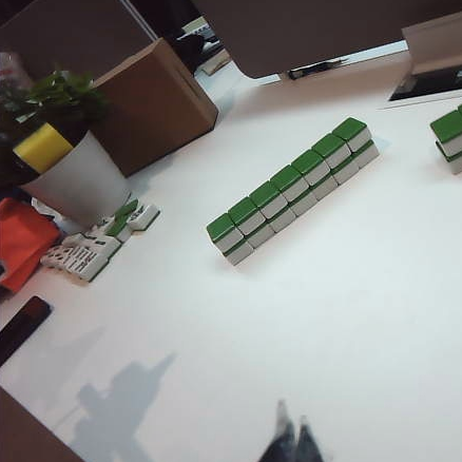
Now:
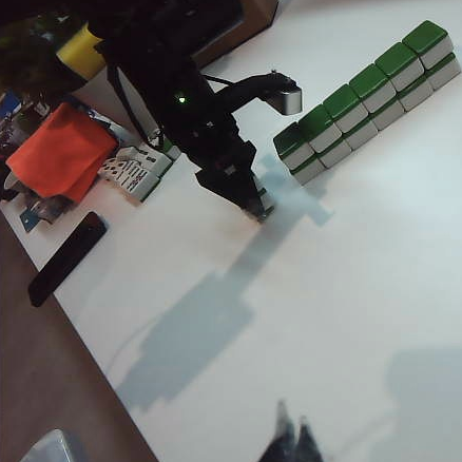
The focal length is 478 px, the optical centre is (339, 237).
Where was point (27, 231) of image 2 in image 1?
out of view
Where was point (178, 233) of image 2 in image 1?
[132, 303]
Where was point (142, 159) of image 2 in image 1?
[91, 244]
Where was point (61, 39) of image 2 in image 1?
[18, 138]
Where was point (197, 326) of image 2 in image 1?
[158, 378]
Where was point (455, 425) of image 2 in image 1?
[399, 404]
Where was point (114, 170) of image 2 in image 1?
[59, 256]
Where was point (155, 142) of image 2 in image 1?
[103, 228]
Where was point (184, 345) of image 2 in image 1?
[145, 396]
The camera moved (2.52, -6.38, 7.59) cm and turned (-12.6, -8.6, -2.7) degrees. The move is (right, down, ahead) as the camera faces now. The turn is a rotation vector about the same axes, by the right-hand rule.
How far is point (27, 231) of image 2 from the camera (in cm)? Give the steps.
Match in image 1: out of view, so can't triangulate
Depth ≈ 94.6 cm
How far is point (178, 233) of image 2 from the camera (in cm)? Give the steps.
Match in image 1: (132, 303)
Lens distortion: small
Corrected for the turn = (132, 303) rotated by (12.6, 8.6, 2.7) degrees = (213, 189)
Shift in y = 189 - 233 = -44 px
Pixels from centre = 189 - 237 = -48 px
Depth = (focal length × move down - pixels from centre × move ahead) / shift = (478 × (-6.38) - (-48) × 7.59) / (-44) = (-3049.64 - (-364.32)) / (-44) = -2685.32 / (-44) = 61.0 cm
